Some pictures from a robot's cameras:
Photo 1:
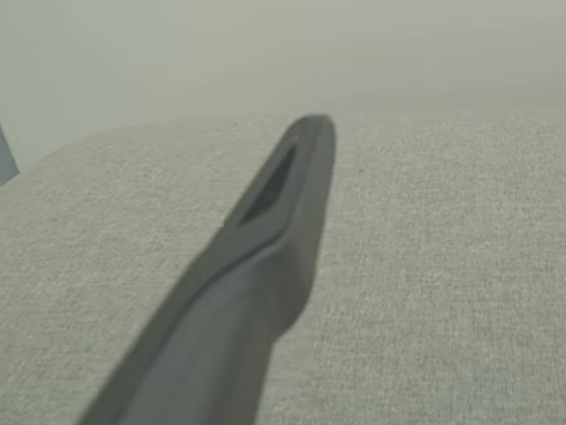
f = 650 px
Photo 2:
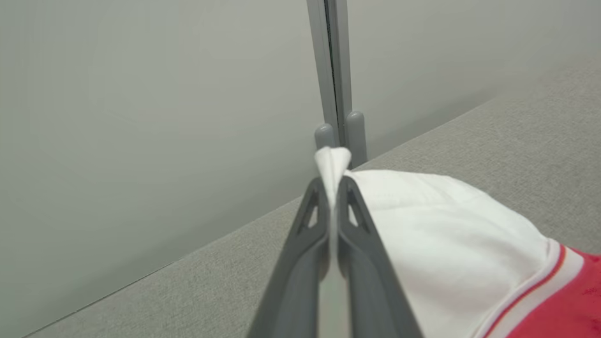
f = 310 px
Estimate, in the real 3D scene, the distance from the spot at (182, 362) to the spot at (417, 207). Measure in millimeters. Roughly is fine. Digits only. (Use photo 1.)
284
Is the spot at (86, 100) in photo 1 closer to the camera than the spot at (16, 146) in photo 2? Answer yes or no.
No
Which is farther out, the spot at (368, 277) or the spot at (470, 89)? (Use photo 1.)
spot at (470, 89)
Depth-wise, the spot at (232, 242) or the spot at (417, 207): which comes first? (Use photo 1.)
spot at (232, 242)
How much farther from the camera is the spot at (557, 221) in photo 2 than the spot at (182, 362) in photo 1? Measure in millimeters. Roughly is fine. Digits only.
153
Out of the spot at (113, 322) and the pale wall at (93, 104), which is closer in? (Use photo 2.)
spot at (113, 322)
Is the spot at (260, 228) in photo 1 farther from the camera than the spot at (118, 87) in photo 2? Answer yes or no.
No
